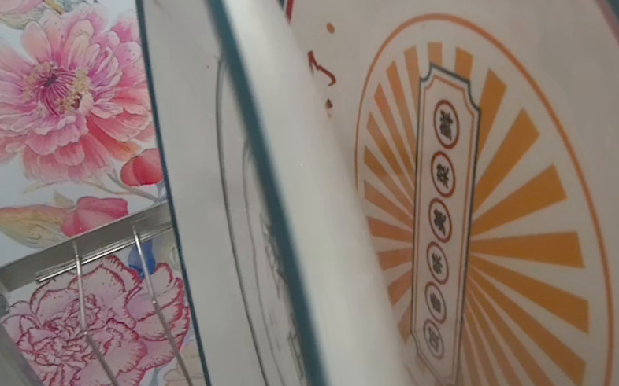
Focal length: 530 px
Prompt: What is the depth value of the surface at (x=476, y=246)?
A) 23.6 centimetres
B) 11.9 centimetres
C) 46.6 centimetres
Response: B

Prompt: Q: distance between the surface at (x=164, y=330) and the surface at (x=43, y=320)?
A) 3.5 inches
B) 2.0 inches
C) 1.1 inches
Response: A

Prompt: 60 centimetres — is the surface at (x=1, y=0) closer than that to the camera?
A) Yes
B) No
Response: A

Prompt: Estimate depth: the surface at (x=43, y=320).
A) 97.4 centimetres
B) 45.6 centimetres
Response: B

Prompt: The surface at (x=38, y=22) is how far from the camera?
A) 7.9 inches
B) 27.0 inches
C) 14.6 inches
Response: C

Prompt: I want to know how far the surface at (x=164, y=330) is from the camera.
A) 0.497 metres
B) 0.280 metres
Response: A

